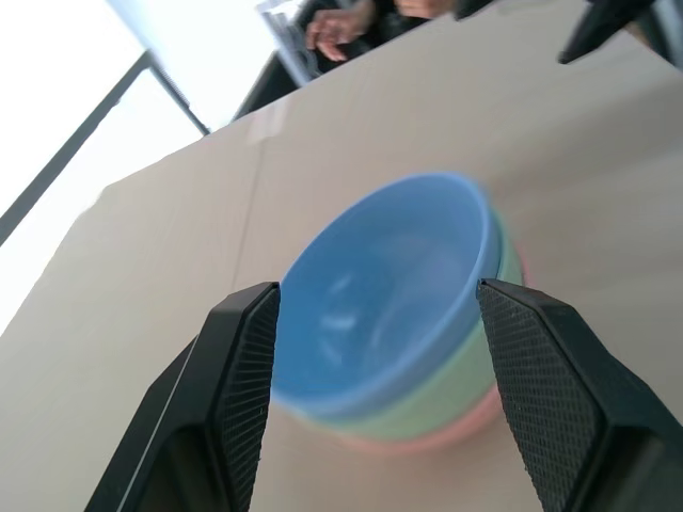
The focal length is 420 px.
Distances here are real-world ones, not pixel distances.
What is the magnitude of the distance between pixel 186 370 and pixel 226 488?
19 millimetres

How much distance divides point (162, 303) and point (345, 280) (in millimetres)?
283

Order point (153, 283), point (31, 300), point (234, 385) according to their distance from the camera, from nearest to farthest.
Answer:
point (234, 385) < point (153, 283) < point (31, 300)

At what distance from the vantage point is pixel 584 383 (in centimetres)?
6.2

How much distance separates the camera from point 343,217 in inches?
10.36

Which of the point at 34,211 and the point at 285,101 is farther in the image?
the point at 34,211

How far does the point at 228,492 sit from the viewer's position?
0.07 metres

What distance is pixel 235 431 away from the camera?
65 millimetres

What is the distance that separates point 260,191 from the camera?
52.2 centimetres

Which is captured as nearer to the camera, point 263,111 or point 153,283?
point 153,283

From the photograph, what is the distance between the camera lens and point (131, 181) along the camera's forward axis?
79.8cm

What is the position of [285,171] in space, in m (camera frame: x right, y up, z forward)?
(-0.071, 0.108, 0.524)

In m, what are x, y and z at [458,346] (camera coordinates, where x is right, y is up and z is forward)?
(0.046, -0.035, 0.167)

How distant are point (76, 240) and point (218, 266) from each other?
0.44 m

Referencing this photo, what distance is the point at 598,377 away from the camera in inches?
2.44

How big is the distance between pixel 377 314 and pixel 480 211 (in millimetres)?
97

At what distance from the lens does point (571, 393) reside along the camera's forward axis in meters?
0.06

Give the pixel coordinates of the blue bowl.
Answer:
(383, 288)
